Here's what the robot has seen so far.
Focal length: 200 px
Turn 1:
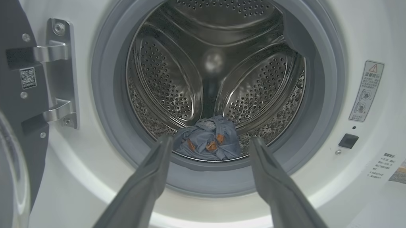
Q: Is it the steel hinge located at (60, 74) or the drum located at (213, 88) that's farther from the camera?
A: The drum.
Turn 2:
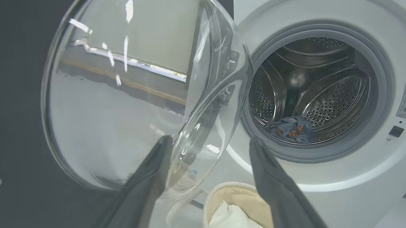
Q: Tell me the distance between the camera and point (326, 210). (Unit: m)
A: 0.505 m.
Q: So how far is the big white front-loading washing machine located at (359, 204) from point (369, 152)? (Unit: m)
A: 0.149 m.
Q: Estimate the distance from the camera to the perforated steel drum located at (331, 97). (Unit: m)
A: 0.707 m.
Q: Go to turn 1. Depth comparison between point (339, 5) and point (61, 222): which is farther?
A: Point (61, 222).
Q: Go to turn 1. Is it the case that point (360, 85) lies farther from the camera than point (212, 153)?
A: Nope.
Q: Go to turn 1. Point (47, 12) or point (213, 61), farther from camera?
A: Point (213, 61).
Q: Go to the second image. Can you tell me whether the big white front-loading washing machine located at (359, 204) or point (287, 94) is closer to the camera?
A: The big white front-loading washing machine located at (359, 204).
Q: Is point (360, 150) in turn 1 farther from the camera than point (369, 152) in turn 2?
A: Nope.
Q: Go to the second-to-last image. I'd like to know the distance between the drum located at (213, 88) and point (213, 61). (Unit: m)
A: 0.081 m.
